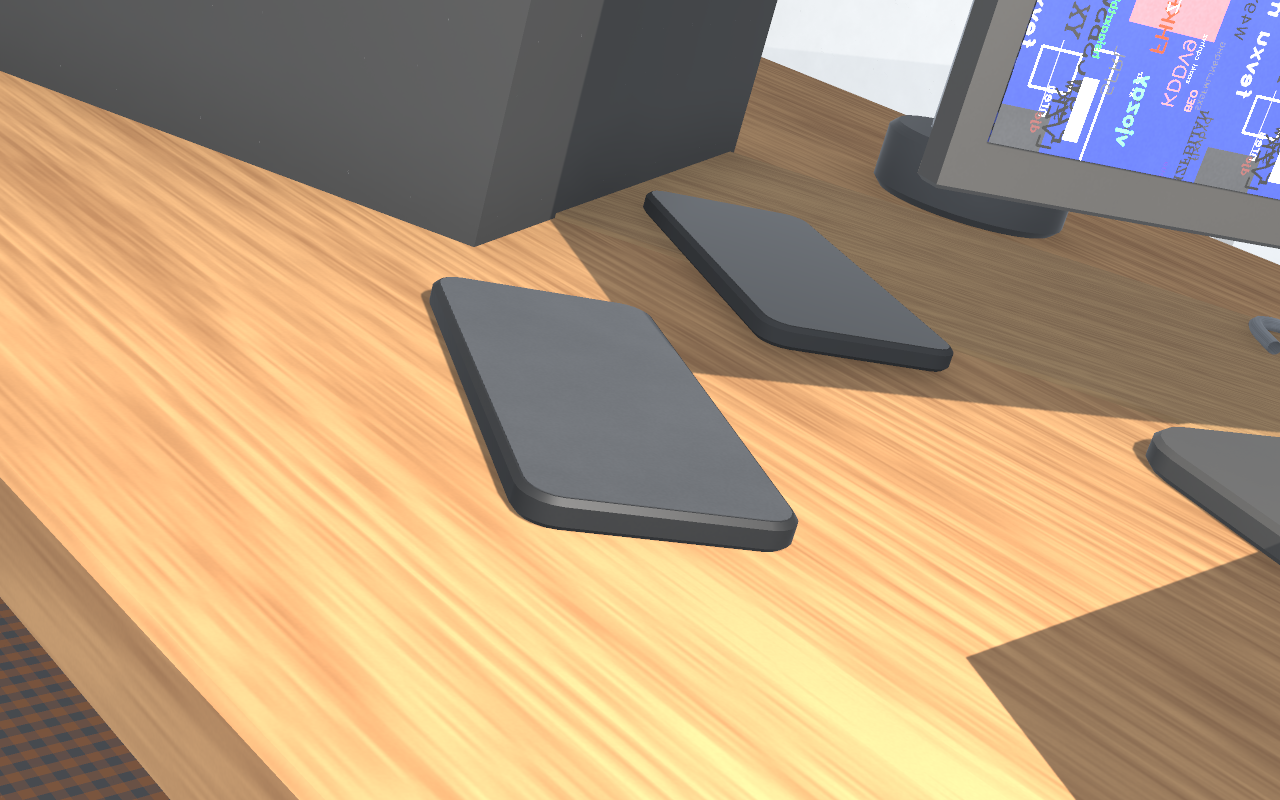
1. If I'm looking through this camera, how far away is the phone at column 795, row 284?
553 millimeters.
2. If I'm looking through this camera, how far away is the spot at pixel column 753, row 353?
501 millimeters.
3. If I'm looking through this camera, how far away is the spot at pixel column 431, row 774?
252 millimeters.
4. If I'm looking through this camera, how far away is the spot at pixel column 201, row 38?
546 millimeters.
